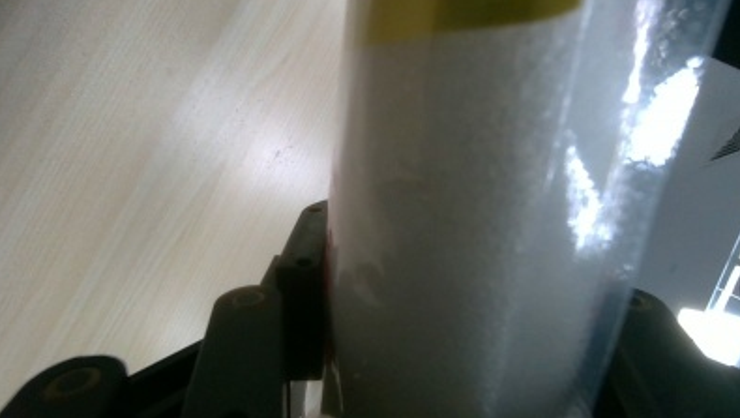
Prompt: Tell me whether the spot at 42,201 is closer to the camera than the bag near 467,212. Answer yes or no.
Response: no

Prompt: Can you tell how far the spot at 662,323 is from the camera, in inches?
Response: 2.7 in from the camera.

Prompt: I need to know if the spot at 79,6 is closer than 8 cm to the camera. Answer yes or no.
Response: no

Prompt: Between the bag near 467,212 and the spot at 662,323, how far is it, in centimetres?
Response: About 4.4 cm.

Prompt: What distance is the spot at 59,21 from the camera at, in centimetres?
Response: Roughly 13.7 cm.

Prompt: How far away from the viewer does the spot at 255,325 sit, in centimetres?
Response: It's 6.6 cm away.

